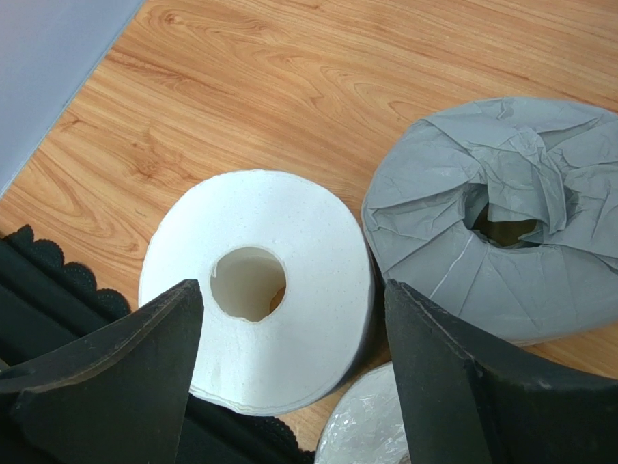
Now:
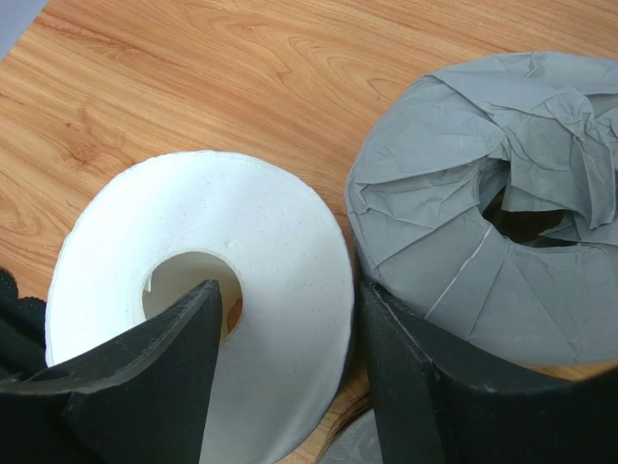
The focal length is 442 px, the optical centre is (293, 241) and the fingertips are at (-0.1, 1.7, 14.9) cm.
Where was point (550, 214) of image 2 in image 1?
[525, 222]
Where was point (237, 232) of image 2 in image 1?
[282, 232]
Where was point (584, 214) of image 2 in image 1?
[547, 223]
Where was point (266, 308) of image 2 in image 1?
[304, 289]
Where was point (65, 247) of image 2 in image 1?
[150, 246]
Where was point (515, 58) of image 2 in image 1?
[490, 102]
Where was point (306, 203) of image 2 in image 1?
[334, 209]
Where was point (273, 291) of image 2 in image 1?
[309, 276]
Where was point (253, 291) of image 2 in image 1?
[293, 276]
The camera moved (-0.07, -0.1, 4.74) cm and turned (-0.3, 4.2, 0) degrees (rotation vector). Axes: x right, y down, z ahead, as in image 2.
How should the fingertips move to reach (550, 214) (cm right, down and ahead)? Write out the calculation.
In image 1: (525, 222)
Lens distortion: small
With the camera's turn undone = (525, 222) rotated by (0.3, -4.2, 0) degrees = (485, 220)
Disparity in x = 485 - 550 = -65 px
Pixels from centre = 485 - 293 = 192 px
Depth = (focal length * move right - pixels from centre * move ahead) / disparity = (442 * (-0.07) - 192 * 4.74) / (-65) = (-30.94 - 910.08) / (-65) = -941.02 / (-65) = 14.5 cm
Right of the camera = (x - centre x) * depth / focal length = (550 - 293) * 14.5 / 442 = 8.4 cm
Down from the camera = (y - centre y) * depth / focal length = (214 - 241) * 14.5 / 442 = -0.9 cm
From the fingertips = (right, down, depth) - fingertips = (8.4, -0.9, 14.5) - (-0.1, 1.7, 14.9) = (8.5, -2.6, -0.4) cm
Is that point where the fingertips would close? no
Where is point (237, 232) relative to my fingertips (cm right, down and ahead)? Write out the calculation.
In image 1: (282, 232)
Lens distortion: small
With the camera's turn undone = (282, 232) rotated by (0.3, -4.2, 0) degrees = (249, 230)
Disparity in x = 249 - 237 = 12 px
Pixels from centre = 249 - 293 = -44 px
Depth = (focal length * move right - pixels from centre * move ahead) / disparity = (442 * (-0.07) - (-44) * 4.74) / 12 = (-30.94 - (-208.56)) / 12 = 177.62 / 12 = 14.8 cm
Right of the camera = (x - centre x) * depth / focal length = (237 - 293) * 14.8 / 442 = -1.9 cm
Down from the camera = (y - centre y) * depth / focal length = (232 - 241) * 14.8 / 442 = -0.3 cm
From the fingertips = (right, down, depth) - fingertips = (-1.9, -0.3, 14.8) - (-0.1, 1.7, 14.9) = (-1.8, -2.0, -0.1) cm
Is that point where the fingertips would close? maybe
